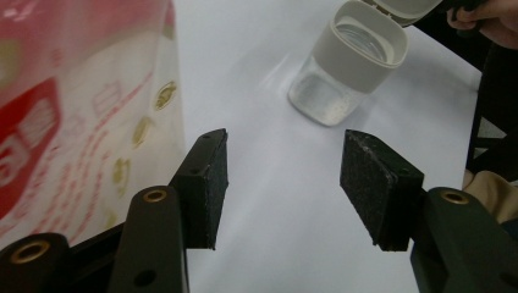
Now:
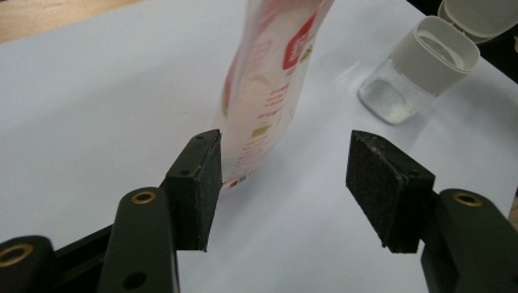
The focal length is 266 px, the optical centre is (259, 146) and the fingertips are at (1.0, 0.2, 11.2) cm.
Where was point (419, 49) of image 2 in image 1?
[341, 46]
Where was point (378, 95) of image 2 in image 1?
[310, 96]
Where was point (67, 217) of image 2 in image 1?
out of view
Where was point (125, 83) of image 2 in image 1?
out of view
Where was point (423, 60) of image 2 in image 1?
[346, 57]
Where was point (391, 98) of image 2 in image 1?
[325, 95]
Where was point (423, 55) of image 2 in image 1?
[346, 52]
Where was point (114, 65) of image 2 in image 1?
out of view
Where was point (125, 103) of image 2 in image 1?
out of view
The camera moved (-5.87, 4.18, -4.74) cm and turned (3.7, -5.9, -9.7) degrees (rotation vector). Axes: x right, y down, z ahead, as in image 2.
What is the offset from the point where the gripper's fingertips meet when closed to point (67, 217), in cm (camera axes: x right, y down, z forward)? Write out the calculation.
Same point in image 1: out of view, so can't triangulate
Depth ≈ 20.2 cm
Right of the camera ≈ -14.7 cm
Down from the camera ≈ 5.5 cm
Offset = (right, down, depth) − fingertips = (-14.7, 5.5, 20.2) − (1.0, 0.2, 11.2) = (-15.7, 5.3, 9.0) cm
Is that point where the fingertips would close? no
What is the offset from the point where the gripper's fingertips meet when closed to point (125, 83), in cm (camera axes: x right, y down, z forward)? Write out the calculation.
Same point in image 1: out of view, so can't triangulate
Depth ≈ 26.8 cm
Right of the camera = (x − centre x) × depth / focal length = (125 − 259) × 26.8 / 266 = -13.5 cm
Down from the camera = (y − centre y) × depth / focal length = (83 − 146) × 26.8 / 266 = -6.3 cm
Offset = (right, down, depth) − fingertips = (-13.5, -6.3, 26.8) − (1.0, 0.2, 11.2) = (-14.5, -6.5, 15.6) cm
Is that point where the fingertips would close? no
